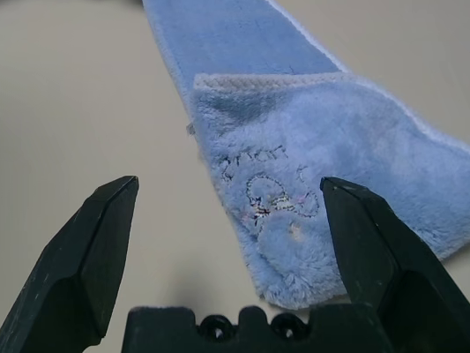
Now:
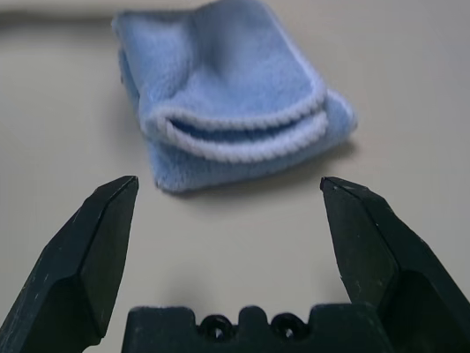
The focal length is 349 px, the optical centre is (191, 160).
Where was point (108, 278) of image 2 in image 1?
on the gripper
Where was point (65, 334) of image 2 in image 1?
on the gripper
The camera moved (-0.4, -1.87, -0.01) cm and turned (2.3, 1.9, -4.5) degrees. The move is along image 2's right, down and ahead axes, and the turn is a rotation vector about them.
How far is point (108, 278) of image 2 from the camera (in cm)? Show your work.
Same point in image 1: it moves with the camera, so can't triangulate
Estimated depth ≈ 9.3 cm
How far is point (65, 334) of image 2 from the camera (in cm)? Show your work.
Same point in image 1: it moves with the camera, so can't triangulate
Estimated depth ≈ 7.7 cm
